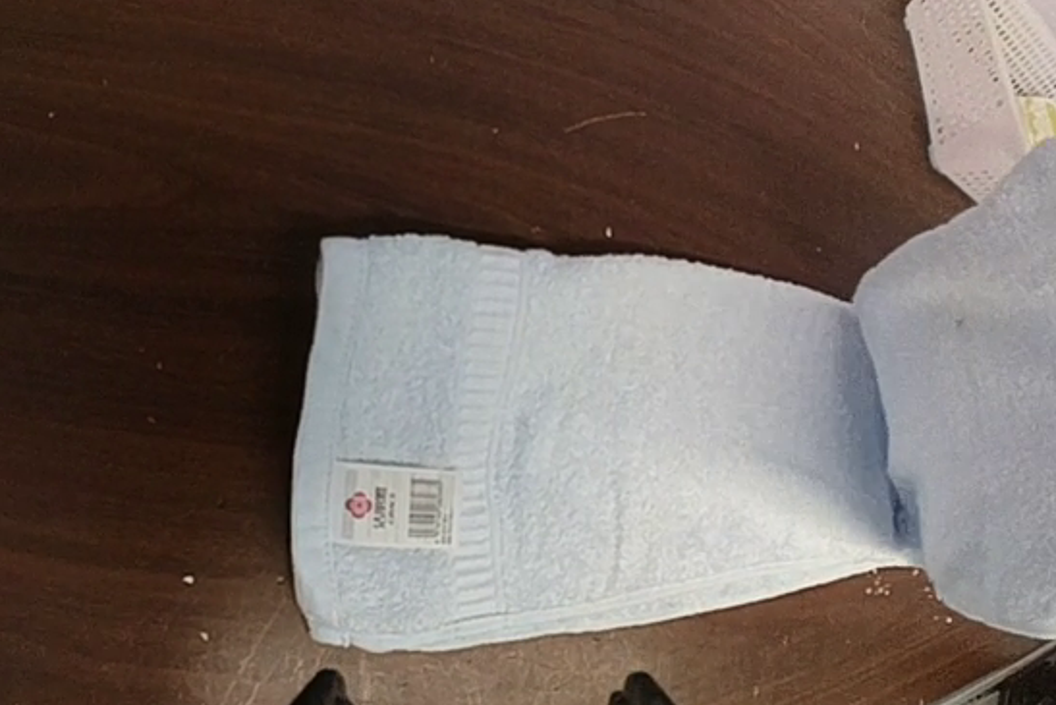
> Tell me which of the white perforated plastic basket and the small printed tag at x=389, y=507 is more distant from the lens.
white perforated plastic basket
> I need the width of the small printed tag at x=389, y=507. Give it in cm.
3.1
